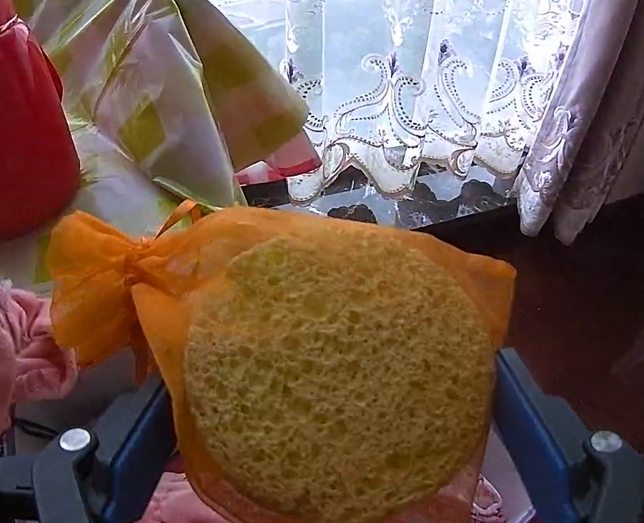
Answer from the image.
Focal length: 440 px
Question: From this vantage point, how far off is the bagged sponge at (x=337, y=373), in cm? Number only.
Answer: 9.7

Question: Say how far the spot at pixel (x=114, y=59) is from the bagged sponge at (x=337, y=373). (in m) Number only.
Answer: 0.426

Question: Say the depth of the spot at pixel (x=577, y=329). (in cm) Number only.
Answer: 105.3

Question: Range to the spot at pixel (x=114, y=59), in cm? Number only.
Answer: 38.2

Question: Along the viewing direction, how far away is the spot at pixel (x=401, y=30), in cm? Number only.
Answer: 78.5

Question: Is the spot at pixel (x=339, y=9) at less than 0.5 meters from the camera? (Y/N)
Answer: N.

